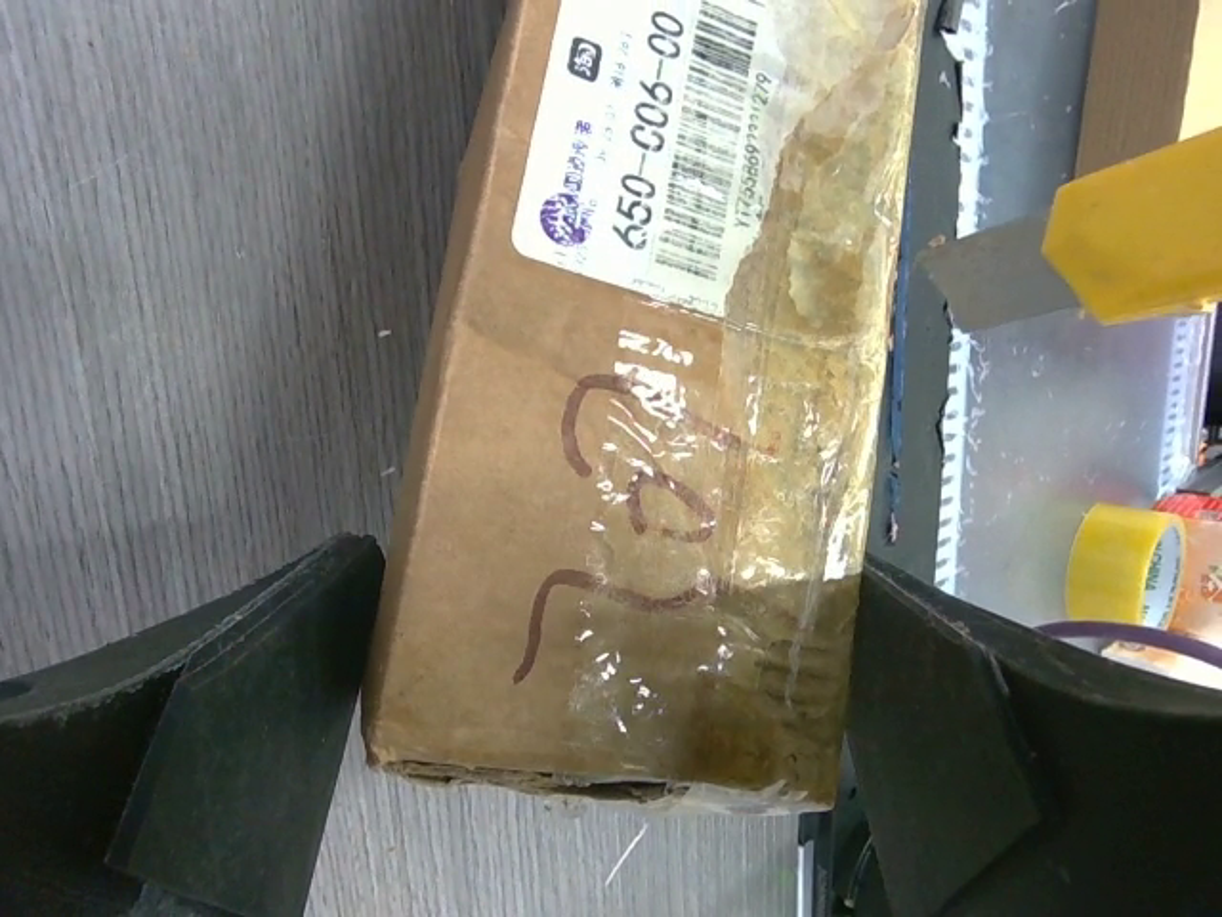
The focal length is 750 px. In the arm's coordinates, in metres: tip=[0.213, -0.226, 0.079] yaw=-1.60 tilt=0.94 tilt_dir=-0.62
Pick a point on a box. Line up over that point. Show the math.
Box: pixel (631, 535)
Where the gripper would land: (596, 554)
Offset right in the image ~ -0.017 m (as if seen from straight overhead; perspective puts the point's pixel right of the landing spot)
Offset up in the image ~ 0.013 m
Image right, in the arm's axes = (cos(yaw), sin(yaw)) = (cos(-1.60), sin(-1.60)) = (-0.029, -1.000)
Image up, in the arm's axes = (-sin(yaw), cos(yaw)) = (1.000, -0.029)
Move = offset right * image right + offset up * image up = -0.017 * (-0.029, -1.000) + 0.013 * (1.000, -0.029) = (0.013, 0.017) m
Goal = tip + move = (0.213, -0.226) + (0.013, 0.017) = (0.226, -0.209) m
Length of the move = sqrt(0.013**2 + 0.017**2) = 0.021 m
Lined up before moving (within 0.02 m)? 0.021 >= 0.02, so no
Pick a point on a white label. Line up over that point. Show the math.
White label: pixel (655, 142)
Where the gripper would land: (596, 554)
Offset right in the image ~ -0.005 m (as if seen from straight overhead; perspective puts the point's pixel right of the landing spot)
Offset up in the image ~ 0.073 m
Image right, in the arm's axes = (cos(yaw), sin(yaw)) = (cos(-1.60), sin(-1.60)) = (-0.029, -1.000)
Image up, in the arm's axes = (-sin(yaw), cos(yaw)) = (1.000, -0.029)
Move = offset right * image right + offset up * image up = -0.005 * (-0.029, -1.000) + 0.073 * (1.000, -0.029) = (0.073, 0.003) m
Goal = tip + move = (0.213, -0.226) + (0.073, 0.003) = (0.286, -0.223) m
Length of the move = sqrt(0.073**2 + 0.003**2) = 0.073 m
Lined up before moving (within 0.02 m)? 0.073 >= 0.02, so no
